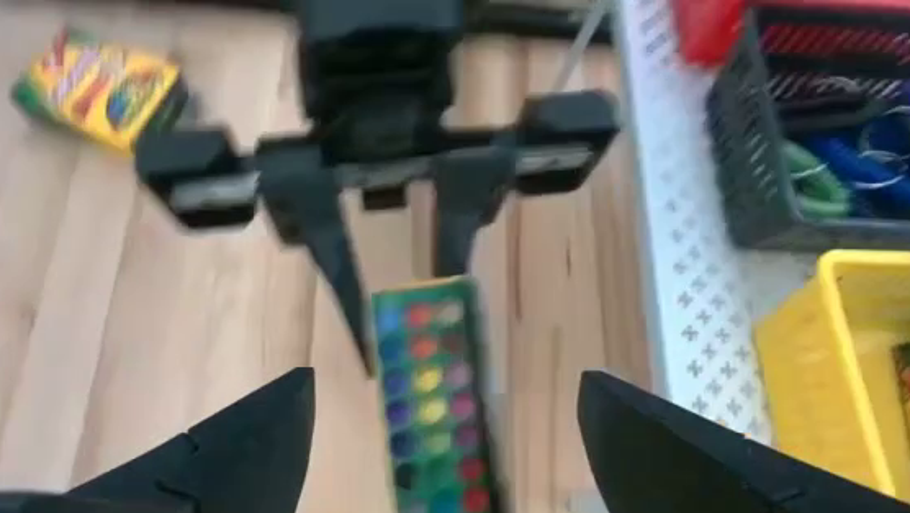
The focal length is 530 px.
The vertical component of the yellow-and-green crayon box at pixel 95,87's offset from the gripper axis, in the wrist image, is 6.5 cm up.
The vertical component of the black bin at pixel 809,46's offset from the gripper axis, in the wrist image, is 8.1 cm up.
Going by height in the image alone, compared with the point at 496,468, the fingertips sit higher.
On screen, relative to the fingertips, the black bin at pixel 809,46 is higher.
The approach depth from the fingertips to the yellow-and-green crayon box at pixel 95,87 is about 31.3 cm.
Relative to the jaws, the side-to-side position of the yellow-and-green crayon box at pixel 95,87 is 23.5 cm left.
